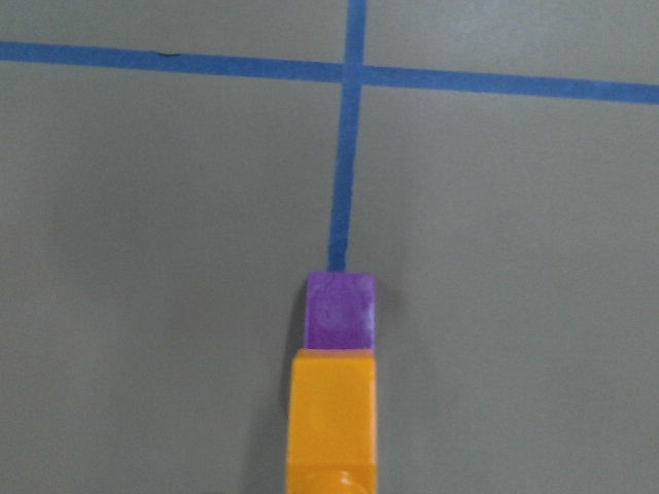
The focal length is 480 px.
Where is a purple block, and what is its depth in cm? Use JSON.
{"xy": [340, 318], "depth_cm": 21.0}
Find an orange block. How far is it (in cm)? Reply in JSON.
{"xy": [333, 416], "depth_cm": 17.5}
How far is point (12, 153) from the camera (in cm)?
24.5
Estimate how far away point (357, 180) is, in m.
0.242
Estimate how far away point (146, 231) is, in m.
0.243
